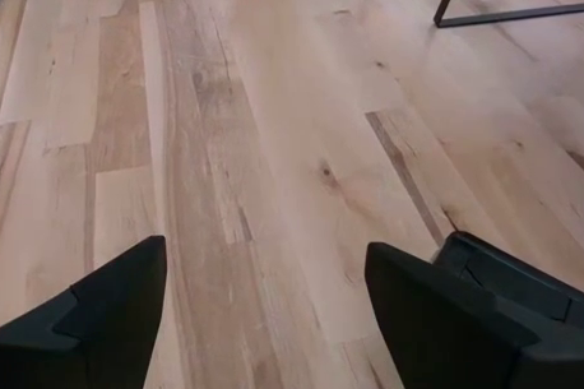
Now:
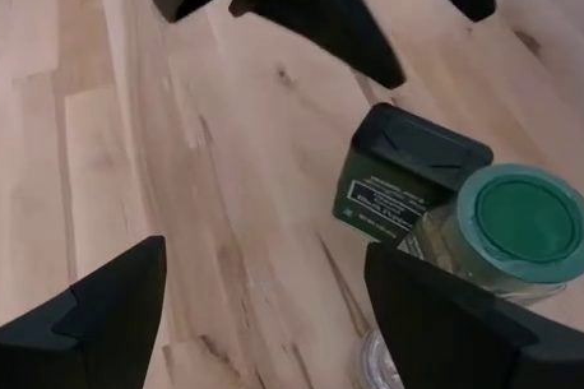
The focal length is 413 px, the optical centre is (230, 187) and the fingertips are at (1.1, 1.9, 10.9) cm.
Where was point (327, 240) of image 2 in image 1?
[377, 367]
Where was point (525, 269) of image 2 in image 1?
out of view
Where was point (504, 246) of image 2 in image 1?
out of view
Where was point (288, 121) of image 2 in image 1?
[334, 225]
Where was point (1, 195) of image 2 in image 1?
[17, 273]
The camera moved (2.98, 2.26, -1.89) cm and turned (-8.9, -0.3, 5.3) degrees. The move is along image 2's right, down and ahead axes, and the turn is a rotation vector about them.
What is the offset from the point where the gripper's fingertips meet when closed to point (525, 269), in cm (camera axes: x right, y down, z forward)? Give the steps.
Match in image 1: out of view, so can't triangulate
Depth ≈ 13.2 cm
Right of the camera ≈ 9.6 cm
Down from the camera ≈ 2.6 cm
From the fingertips = (right, down, depth) - fingertips = (9.6, 2.6, 13.2) - (1.1, 1.9, 10.9) = (8.5, 0.7, 2.3) cm
Between the fingers? no
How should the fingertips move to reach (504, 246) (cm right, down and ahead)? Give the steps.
Match in image 1: out of view, so can't triangulate
Depth ≈ 13.5 cm
Right of the camera = (x - centre x) × depth / focal length = (504 - 230) × 13.5 / 413 = 9.0 cm
Down from the camera = (y - centre y) × depth / focal length = (246 - 187) × 13.5 / 413 = 1.9 cm
From the fingertips = (right, down, depth) - fingertips = (9.0, 1.9, 13.5) - (1.1, 1.9, 10.9) = (7.9, 0.0, 2.6) cm
Between the fingers? no
